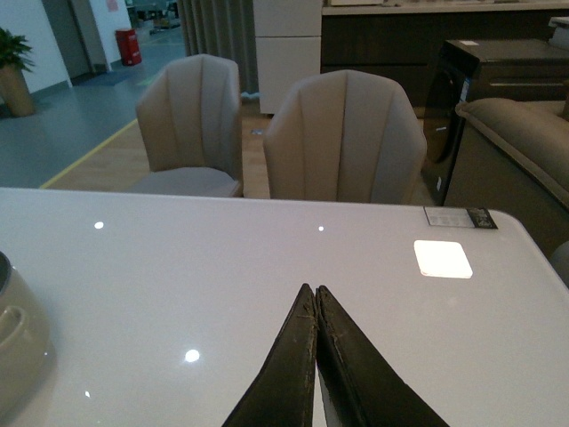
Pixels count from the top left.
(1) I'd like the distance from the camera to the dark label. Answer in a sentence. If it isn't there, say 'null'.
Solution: The dark label is at a depth of 762 millimetres.
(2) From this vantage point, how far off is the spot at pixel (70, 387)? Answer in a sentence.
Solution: In camera coordinates, the spot at pixel (70, 387) has a depth of 447 millimetres.
